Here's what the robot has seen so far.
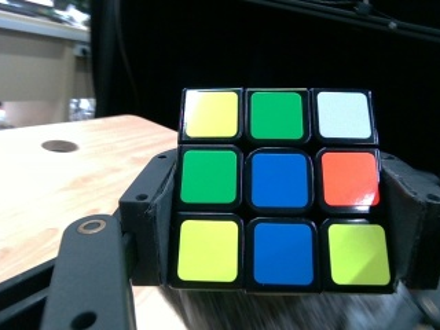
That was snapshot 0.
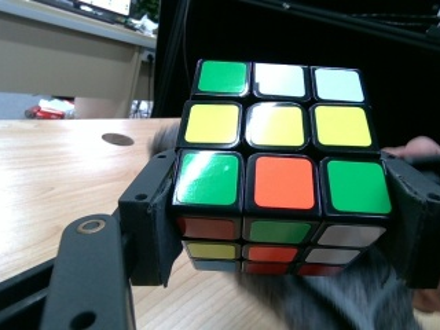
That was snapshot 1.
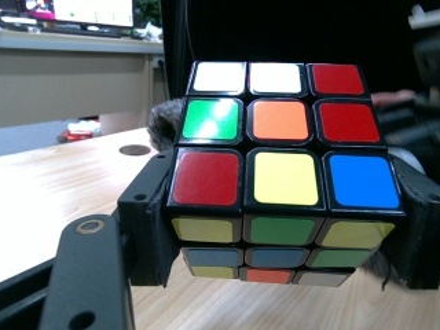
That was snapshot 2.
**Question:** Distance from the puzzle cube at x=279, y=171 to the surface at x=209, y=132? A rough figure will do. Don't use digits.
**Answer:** two centimetres

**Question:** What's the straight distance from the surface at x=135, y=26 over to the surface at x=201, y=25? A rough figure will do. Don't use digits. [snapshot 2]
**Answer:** eighty-three centimetres

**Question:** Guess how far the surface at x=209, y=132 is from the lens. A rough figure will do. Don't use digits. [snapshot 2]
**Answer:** nine centimetres

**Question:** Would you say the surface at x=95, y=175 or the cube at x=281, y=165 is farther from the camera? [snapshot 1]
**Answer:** the surface at x=95, y=175

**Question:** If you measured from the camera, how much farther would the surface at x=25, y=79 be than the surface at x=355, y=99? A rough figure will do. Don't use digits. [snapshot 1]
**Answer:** one hundred thirty-six centimetres

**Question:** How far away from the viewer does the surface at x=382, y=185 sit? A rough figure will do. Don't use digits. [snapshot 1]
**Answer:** eight centimetres

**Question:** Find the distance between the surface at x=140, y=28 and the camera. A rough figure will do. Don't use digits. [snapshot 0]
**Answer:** one hundred forty-one centimetres

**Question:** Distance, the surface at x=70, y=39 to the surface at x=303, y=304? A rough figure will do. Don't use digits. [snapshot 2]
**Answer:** one hundred sixty-four centimetres

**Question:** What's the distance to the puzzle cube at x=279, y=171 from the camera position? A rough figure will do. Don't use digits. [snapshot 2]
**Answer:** eight centimetres

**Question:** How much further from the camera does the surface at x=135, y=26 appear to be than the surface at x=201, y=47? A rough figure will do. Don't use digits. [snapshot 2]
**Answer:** fifty-nine centimetres

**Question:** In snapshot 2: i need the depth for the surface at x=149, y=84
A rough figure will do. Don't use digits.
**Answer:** one hundred ninety-one centimetres

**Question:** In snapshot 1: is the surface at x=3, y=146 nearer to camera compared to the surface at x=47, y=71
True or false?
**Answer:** true

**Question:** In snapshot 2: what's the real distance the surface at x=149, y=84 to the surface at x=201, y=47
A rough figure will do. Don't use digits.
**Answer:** fifty-seven centimetres

